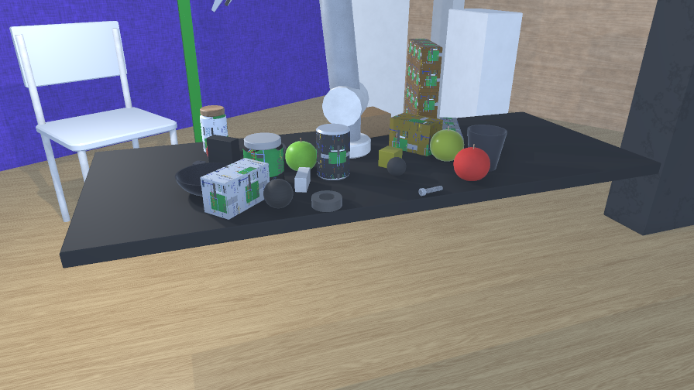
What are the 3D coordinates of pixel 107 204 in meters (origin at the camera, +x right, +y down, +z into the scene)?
(-0.467, 0.019, 0.942)

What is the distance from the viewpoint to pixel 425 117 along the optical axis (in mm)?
1246

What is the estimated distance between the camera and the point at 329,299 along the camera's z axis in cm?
169.9

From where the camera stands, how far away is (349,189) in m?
1.016

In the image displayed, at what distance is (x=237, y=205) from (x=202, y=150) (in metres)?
0.401

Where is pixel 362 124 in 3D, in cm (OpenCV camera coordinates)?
(4.3, -19.3, 131.7)

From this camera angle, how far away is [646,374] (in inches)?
54.63

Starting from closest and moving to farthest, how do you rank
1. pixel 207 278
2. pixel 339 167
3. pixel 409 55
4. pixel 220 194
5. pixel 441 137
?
1. pixel 220 194
2. pixel 339 167
3. pixel 441 137
4. pixel 409 55
5. pixel 207 278

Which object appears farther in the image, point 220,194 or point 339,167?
point 339,167

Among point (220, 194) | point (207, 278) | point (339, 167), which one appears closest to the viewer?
point (220, 194)

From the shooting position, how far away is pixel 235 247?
2025mm

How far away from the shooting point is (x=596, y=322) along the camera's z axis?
1599 millimetres

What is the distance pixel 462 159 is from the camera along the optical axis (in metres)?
1.034

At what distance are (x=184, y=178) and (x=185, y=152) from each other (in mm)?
236

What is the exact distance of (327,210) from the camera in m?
0.917

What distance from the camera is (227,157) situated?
103.7 cm

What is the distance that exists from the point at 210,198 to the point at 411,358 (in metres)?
0.855

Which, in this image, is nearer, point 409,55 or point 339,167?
point 339,167

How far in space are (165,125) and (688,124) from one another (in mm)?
2150

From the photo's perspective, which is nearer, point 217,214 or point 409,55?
point 217,214

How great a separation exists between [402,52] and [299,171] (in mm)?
1770

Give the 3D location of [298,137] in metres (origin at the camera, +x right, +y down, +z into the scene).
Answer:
(-0.135, -0.161, 1.346)

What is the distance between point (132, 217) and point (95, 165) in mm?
334
